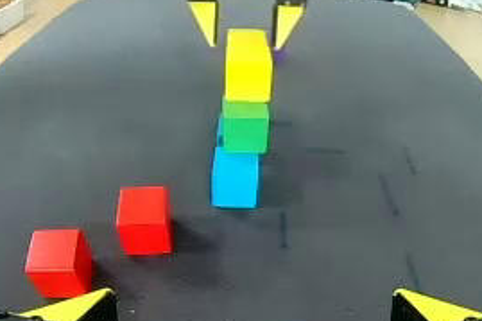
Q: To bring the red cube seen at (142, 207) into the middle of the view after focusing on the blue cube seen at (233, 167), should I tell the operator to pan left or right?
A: left
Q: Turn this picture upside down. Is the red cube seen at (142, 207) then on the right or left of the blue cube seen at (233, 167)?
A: right
